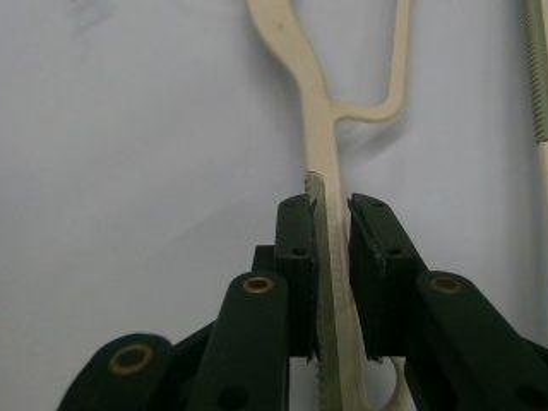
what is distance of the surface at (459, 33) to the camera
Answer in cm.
15.2 cm
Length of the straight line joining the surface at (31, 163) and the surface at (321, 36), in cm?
12.6 cm
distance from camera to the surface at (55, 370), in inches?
4.6 in
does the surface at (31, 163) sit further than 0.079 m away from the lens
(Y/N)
Y
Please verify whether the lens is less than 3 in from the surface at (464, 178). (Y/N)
N
